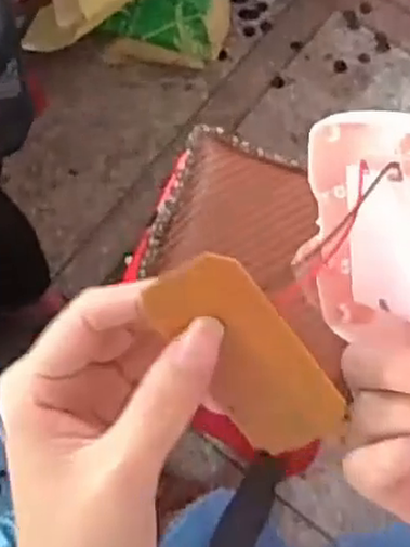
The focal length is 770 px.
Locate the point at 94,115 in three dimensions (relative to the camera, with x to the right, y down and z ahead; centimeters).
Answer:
(-23.9, -34.2, 162.4)

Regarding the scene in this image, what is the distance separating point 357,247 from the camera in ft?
0.86

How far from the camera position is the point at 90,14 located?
125.2cm

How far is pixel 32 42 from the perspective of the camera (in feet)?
4.25

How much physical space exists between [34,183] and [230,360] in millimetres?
1416

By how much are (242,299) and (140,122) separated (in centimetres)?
141.2

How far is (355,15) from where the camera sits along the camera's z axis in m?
1.70

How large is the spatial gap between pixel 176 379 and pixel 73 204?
1.38 m

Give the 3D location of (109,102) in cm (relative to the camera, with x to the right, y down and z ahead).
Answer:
(-20.6, -36.9, 161.6)

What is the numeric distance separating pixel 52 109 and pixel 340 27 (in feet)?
2.21

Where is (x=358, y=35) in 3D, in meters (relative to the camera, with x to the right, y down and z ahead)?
(0.347, -0.538, 1.688)

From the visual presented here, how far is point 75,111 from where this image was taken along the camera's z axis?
1.63 metres

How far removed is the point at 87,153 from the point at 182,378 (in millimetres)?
1427

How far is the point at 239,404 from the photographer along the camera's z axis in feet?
0.86

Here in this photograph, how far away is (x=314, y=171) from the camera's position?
0.26 metres

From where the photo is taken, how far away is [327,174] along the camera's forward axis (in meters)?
0.26

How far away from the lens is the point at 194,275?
0.778 feet
